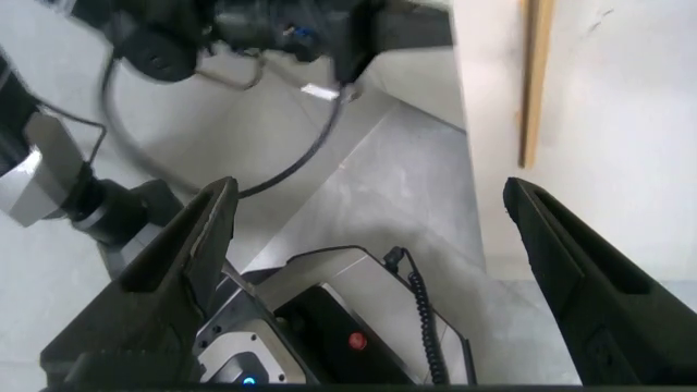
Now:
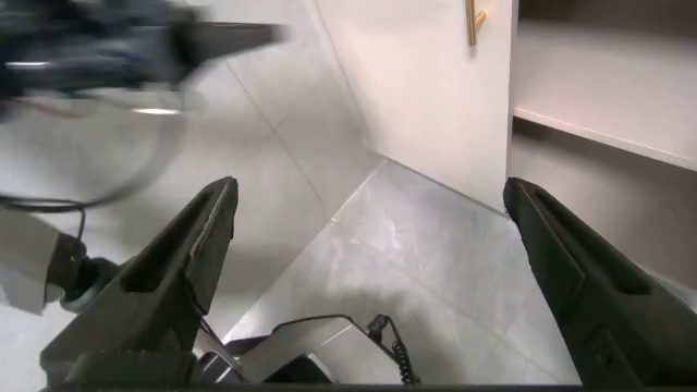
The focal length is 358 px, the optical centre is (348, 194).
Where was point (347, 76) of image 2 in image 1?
hidden
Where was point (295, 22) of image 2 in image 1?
out of view
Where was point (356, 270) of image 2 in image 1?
[364, 218]
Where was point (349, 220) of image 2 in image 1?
[357, 167]
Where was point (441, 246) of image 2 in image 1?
[453, 194]
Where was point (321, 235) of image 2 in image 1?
[329, 182]
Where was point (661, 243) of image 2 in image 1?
out of view
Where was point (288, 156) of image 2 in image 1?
[292, 94]
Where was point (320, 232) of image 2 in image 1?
[328, 179]
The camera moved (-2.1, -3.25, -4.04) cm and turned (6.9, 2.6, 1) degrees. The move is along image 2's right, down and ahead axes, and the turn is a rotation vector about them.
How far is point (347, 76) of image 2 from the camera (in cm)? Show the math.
In image 1: hidden, so can't triangulate
Estimated depth ≈ 79.2 cm
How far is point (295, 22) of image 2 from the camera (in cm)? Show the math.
In image 1: out of view, so can't triangulate
Estimated depth ≈ 68.0 cm
